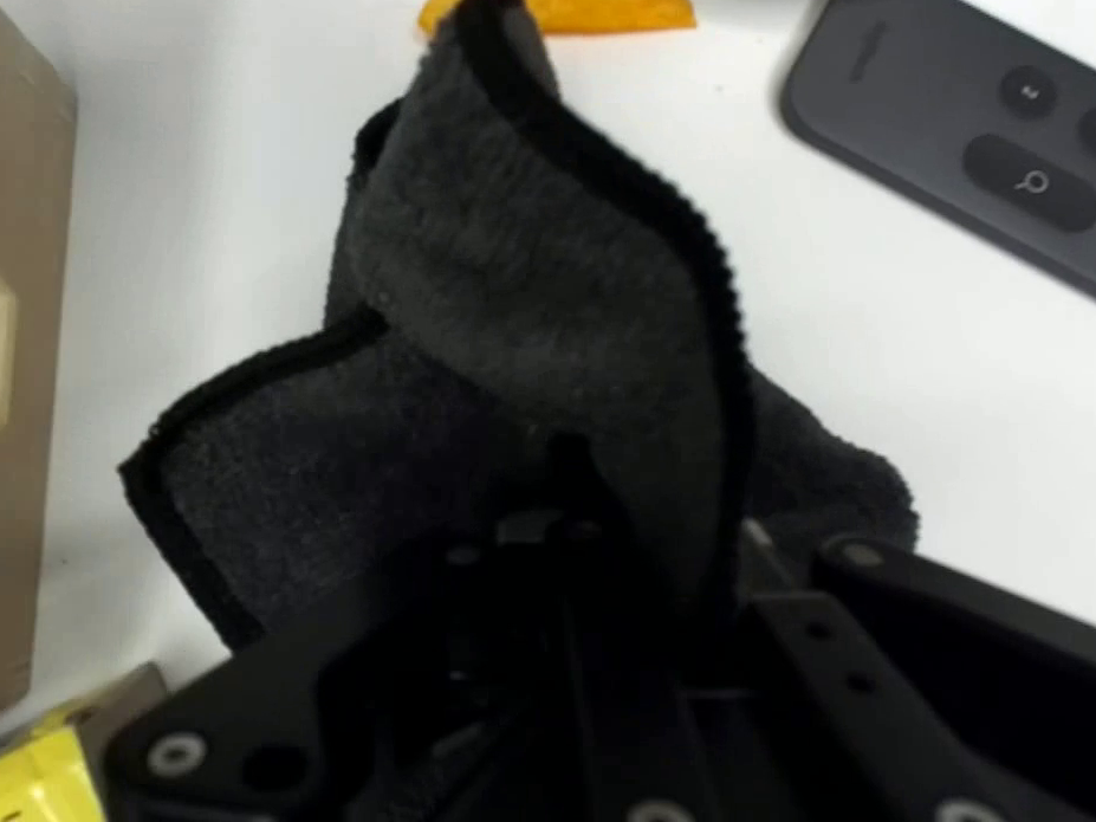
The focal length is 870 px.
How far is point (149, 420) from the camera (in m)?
0.199
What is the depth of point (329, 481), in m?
0.142
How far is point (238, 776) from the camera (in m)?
0.084
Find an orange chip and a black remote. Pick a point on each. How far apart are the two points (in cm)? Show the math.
Orange chip: at (654, 7), depth ≈ 20.7 cm
Black remote: at (933, 96), depth ≈ 20.0 cm
Difference across the image ≈ 6.7 cm
Depth difference = 20.7 − 20.0 = 0.7 cm
Total distance = √(difference across the image² + depth difference²) = √(6.7² + 0.7²) = 6.7 cm
